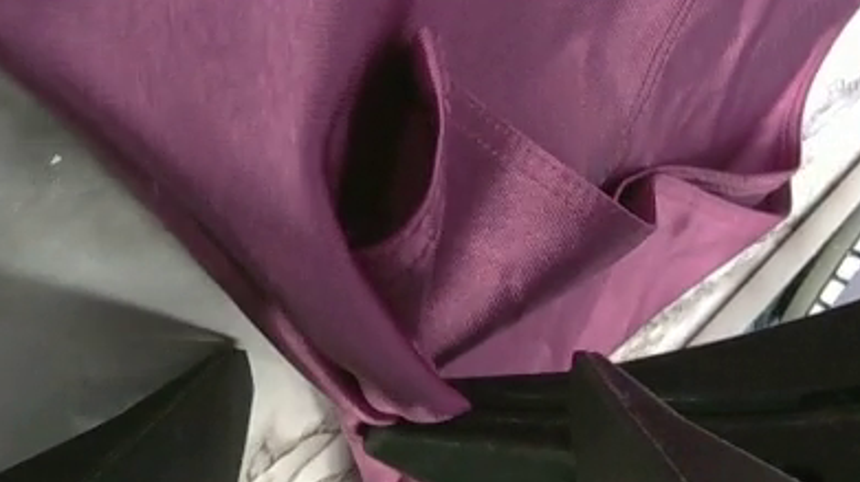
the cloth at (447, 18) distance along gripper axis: 1.4 inches
